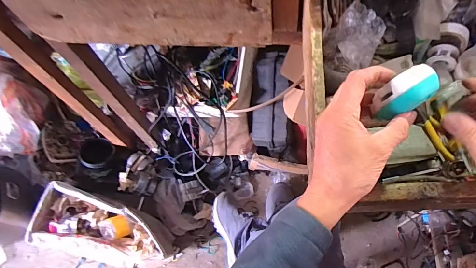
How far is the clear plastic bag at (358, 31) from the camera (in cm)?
44.0
